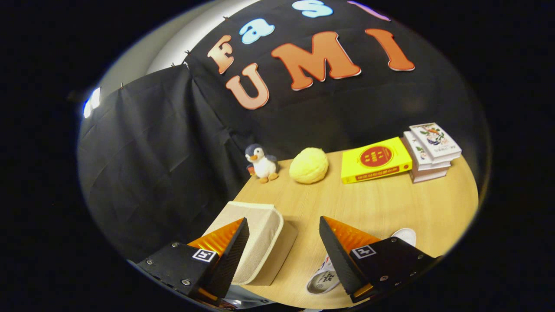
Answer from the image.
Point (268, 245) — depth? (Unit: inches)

10.3 inches.

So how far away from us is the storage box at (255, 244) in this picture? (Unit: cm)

24.6 centimetres.

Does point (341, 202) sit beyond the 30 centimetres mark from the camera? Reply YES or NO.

YES.

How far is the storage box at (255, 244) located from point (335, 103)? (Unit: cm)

72.2 centimetres.

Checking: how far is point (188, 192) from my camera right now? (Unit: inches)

34.4 inches.

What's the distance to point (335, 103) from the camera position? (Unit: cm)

62.1 centimetres.

